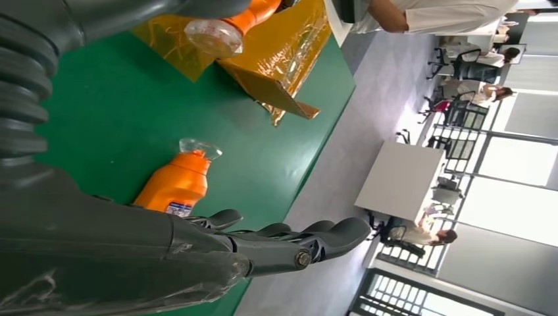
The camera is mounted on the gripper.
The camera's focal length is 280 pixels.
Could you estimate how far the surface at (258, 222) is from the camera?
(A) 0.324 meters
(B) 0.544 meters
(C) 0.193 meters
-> (B)
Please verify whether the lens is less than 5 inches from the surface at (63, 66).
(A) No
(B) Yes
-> (A)
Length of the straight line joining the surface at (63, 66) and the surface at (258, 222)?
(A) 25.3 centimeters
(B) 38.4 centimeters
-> (B)
